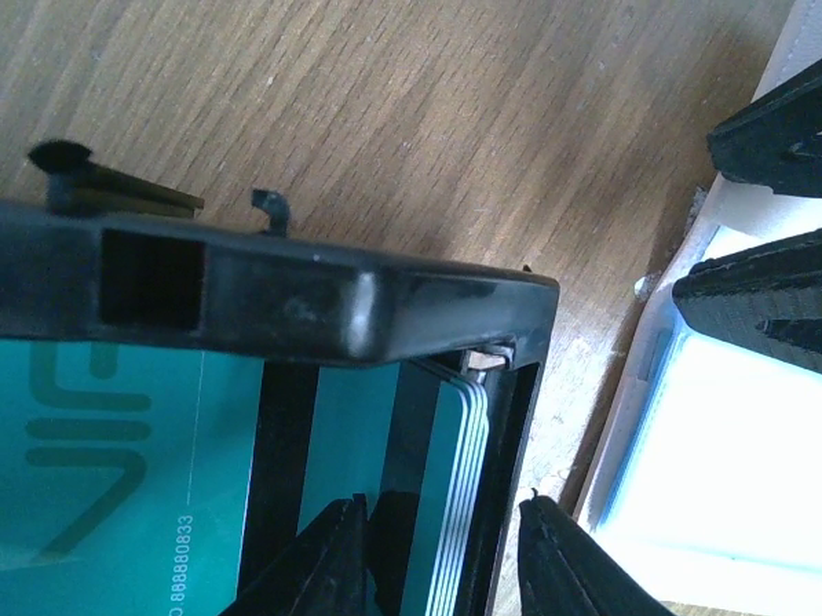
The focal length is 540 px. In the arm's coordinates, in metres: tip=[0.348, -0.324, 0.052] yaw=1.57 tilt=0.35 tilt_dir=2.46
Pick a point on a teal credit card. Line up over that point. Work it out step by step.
Teal credit card: pixel (127, 441)
Spot straight below the gripper: (442, 530)
Error right in the image ≈ -0.058 m
Error up in the image ≈ 0.013 m
Image right, in the arm's axes = (cos(yaw), sin(yaw)) = (cos(1.57), sin(1.57)) = (0.001, 1.000)
Image up, in the arm's axes = (-sin(yaw), cos(yaw)) = (-1.000, 0.001)
Move = error right · image right + error up · image up = -0.058 · (0.001, 1.000) + 0.013 · (-1.000, 0.001) = (-0.013, -0.058) m
New position = tip + move = (0.348, -0.324) + (-0.013, -0.058) = (0.335, -0.382) m
Distance to move = √((-0.013)² + (-0.058)²) = 0.059 m
Lined up already (within 0.02 m)? 0.059 ≥ 0.02, so no
